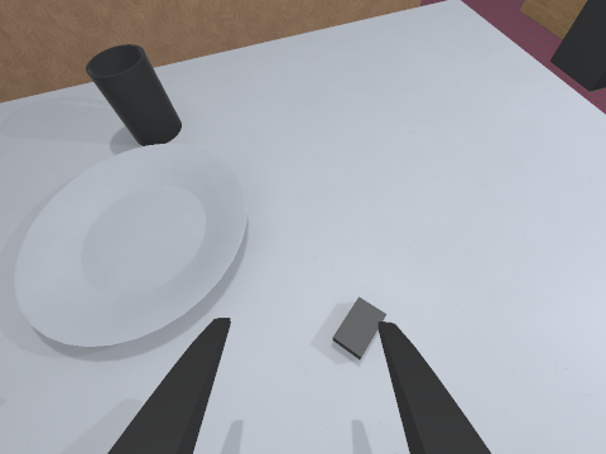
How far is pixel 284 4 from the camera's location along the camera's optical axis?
0.633 metres

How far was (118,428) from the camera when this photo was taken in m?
0.244

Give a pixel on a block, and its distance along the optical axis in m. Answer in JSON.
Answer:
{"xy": [359, 328], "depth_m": 0.256}

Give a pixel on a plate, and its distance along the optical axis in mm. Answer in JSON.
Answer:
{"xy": [130, 245], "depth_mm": 333}

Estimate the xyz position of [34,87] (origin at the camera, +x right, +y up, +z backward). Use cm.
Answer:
(-58.4, 30.2, -64.0)

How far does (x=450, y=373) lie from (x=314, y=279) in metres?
0.138

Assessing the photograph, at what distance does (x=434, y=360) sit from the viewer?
0.828 feet

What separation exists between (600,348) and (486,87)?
34.8 centimetres

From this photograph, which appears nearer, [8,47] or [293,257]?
[293,257]

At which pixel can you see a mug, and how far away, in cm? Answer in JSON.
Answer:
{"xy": [135, 93], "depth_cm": 35.8}

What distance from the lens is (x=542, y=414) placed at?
0.747 ft

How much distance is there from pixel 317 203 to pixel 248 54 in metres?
0.353

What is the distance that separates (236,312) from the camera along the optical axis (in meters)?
0.287

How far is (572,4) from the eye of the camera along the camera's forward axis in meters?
1.908

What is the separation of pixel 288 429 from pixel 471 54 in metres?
0.562

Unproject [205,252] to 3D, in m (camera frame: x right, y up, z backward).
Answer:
(-0.105, -0.028, -0.316)

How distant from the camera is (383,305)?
0.280 metres

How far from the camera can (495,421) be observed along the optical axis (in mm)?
227
